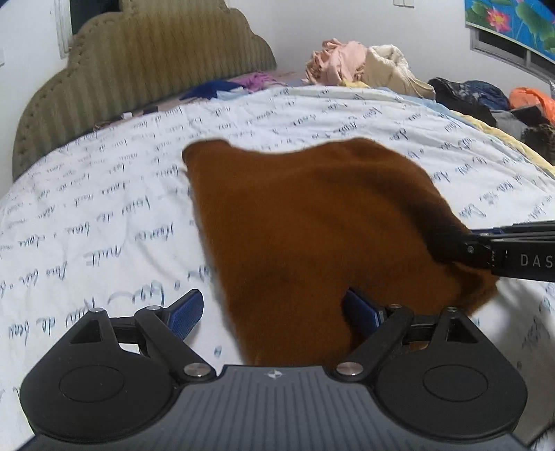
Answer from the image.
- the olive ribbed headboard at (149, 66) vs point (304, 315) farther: the olive ribbed headboard at (149, 66)
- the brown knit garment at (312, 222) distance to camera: 7.1 inches
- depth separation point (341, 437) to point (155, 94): 42.5 inches
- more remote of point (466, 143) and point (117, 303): point (466, 143)
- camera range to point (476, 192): 10.1 inches
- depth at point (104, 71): 32.1 inches
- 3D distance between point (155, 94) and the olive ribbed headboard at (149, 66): 6.5 inches
